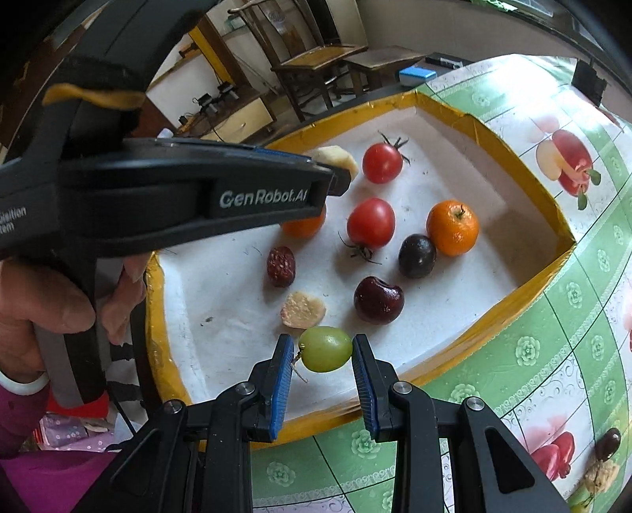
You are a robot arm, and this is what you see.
How far does the surface at <192, 359> lie from the point of view of this shot in mm? No need to be exact.
176mm
Which one's nearer, the surface at <350, 326> or the surface at <470, 242>?
the surface at <470, 242>
Depth of the surface at <214, 108> from the viewer in mm? No need to be exact.
1215mm
